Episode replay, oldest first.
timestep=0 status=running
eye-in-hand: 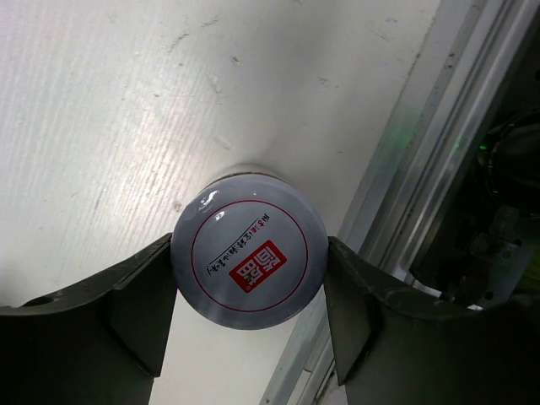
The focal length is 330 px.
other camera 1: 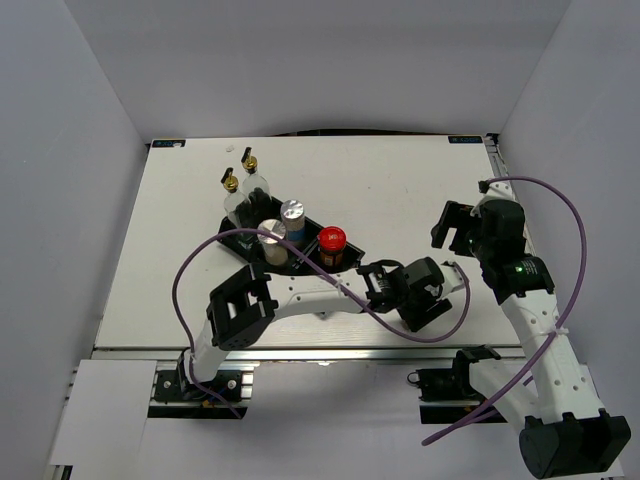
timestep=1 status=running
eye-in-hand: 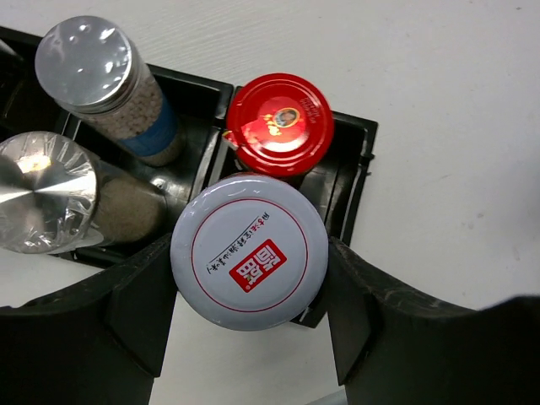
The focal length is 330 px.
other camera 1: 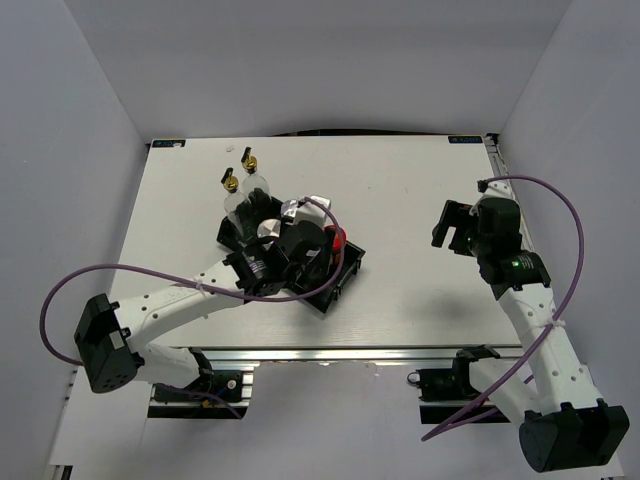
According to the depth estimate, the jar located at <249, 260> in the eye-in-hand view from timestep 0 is 4.8 in from the camera.
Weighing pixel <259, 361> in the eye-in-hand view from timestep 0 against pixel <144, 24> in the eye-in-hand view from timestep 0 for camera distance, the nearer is pixel <144, 24> in the eye-in-hand view from timestep 0.
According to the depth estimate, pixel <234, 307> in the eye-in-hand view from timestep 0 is 4.9 in from the camera.
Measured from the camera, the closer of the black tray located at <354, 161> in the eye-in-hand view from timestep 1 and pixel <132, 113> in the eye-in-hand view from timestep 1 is pixel <132, 113> in the eye-in-hand view from timestep 1.
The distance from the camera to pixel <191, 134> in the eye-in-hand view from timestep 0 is 8.3 in.
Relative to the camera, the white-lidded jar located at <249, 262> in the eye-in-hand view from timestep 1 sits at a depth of 4.8 in.
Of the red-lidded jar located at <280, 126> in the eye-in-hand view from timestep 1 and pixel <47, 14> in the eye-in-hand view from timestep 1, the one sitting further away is pixel <47, 14> in the eye-in-hand view from timestep 1.
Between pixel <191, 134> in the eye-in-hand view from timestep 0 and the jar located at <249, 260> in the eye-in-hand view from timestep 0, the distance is 4.6 in.
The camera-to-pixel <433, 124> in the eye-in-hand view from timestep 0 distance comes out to 8.5 in.
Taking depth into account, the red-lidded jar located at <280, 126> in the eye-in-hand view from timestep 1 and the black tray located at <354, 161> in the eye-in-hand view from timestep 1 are 3.9 in apart.
